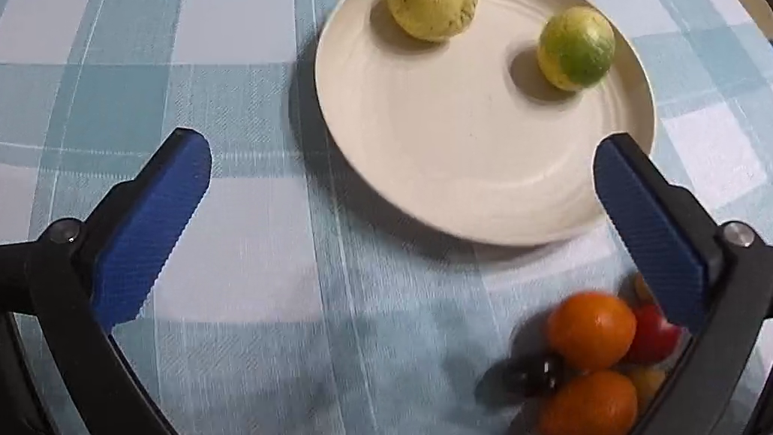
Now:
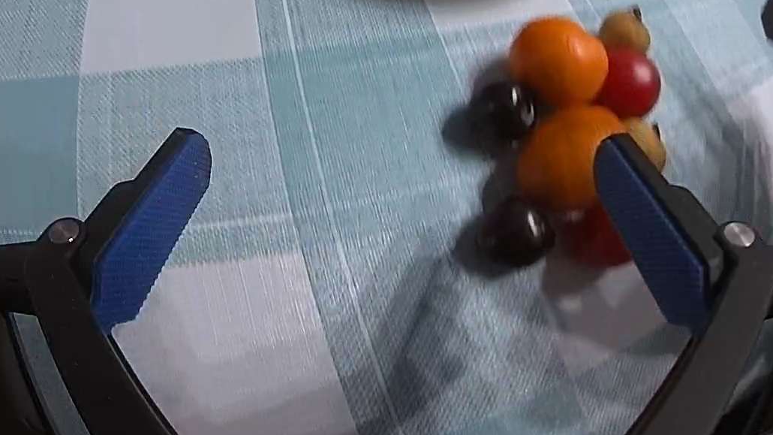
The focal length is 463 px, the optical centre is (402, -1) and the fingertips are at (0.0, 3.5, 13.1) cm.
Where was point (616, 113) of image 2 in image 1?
[639, 365]
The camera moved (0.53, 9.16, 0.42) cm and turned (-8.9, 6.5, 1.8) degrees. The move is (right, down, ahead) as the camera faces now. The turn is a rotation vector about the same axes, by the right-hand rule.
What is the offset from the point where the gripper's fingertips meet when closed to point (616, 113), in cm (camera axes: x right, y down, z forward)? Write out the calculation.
Match in image 1: (639, 365)
Lens distortion: too large to triangulate
Depth by eye ≈ 17.5 cm
Right of the camera ≈ 9.0 cm
Down from the camera ≈ 4.8 cm
Offset = (right, down, depth) - fingertips = (9.0, 4.8, 17.5) - (0.0, 3.5, 13.1) = (9.0, 1.3, 4.4) cm
Between the fingers? no
